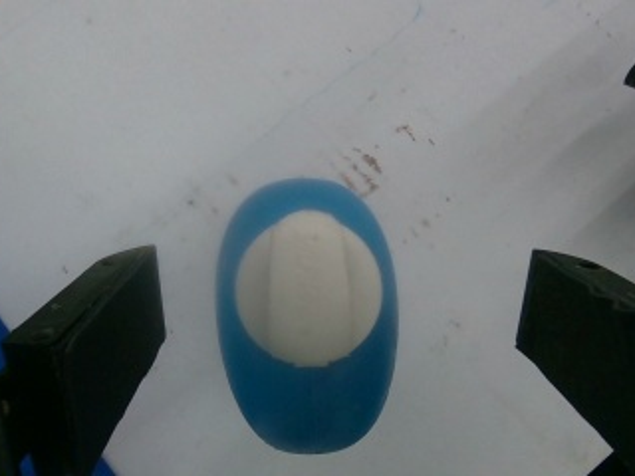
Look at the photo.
By how much does the camera's distance to the spot at 570,443 exceed its distance to the blue bottle located at 306,316 (inches)?
Answer: about 7.5 in
Not the pixel distance, the real one: how far is the spot at 306,110 from the blue bottle located at 306,316 (inches)?
Answer: about 9.3 in
dist the spot at 258,425 to the spot at 493,237 (inches)?
Answer: about 8.9 in
the camera and the spot at 306,110 less than 8.6 in apart?
Answer: no
